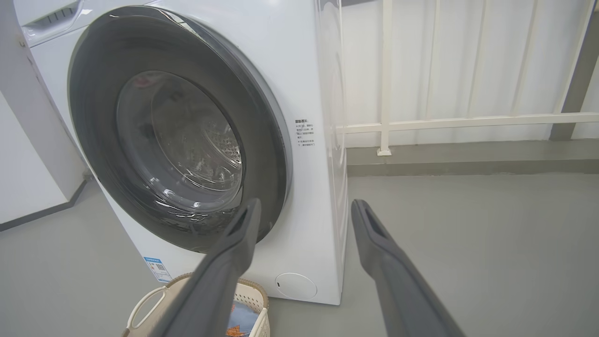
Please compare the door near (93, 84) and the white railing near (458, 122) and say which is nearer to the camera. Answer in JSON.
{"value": "door"}
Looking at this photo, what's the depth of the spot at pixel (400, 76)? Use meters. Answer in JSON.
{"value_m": 1.037}
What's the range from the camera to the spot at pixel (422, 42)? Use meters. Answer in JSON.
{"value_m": 0.958}
